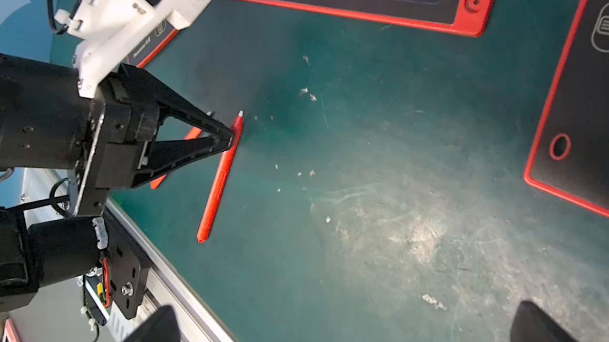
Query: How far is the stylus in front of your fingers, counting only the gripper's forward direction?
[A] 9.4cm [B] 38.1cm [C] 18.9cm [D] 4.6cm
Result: C
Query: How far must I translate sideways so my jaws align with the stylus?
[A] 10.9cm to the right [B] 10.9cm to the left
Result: B
